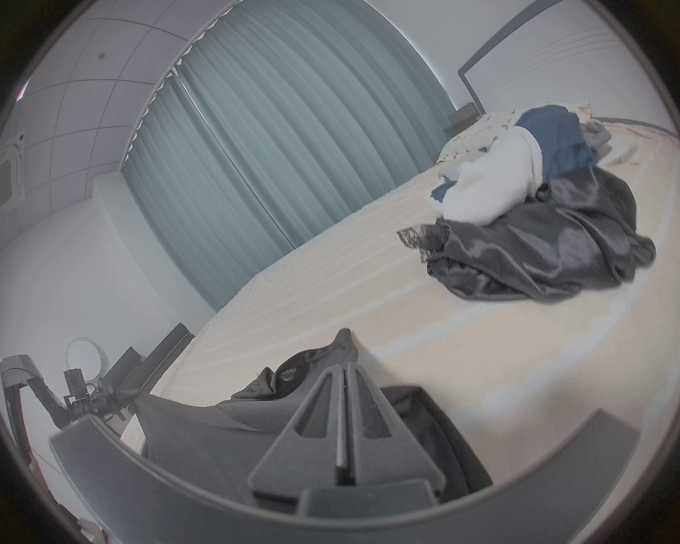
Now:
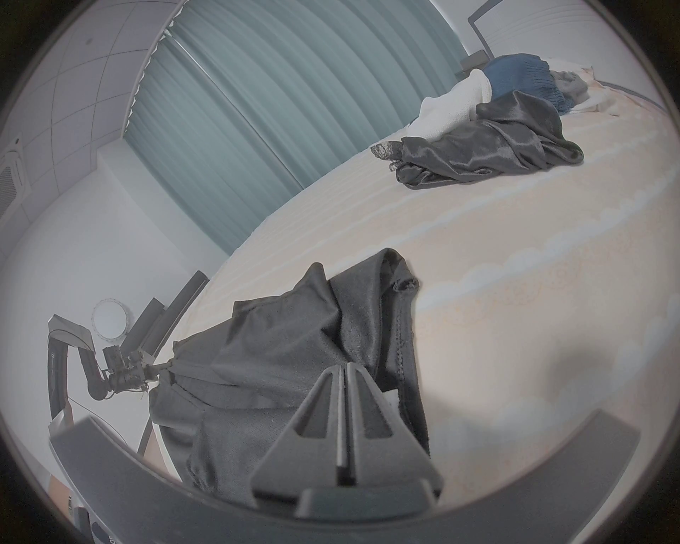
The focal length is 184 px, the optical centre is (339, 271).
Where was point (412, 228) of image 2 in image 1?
[490, 396]
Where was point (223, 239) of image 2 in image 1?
[209, 293]
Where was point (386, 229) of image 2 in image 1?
[444, 386]
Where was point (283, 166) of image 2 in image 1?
[275, 224]
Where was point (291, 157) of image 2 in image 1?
[283, 215]
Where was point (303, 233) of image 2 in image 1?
[298, 332]
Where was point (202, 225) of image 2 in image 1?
[188, 276]
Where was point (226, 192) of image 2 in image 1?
[215, 245]
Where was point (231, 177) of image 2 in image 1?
[221, 231]
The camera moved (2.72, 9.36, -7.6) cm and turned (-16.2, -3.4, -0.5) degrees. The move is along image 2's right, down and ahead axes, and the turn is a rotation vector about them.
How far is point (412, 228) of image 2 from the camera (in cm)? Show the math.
Same point in image 1: (490, 396)
Lens distortion: too large to triangulate
Depth ≈ 16.7 cm
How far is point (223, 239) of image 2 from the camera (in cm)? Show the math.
Same point in image 1: (209, 293)
Lens distortion: too large to triangulate
Depth ≈ 218.7 cm
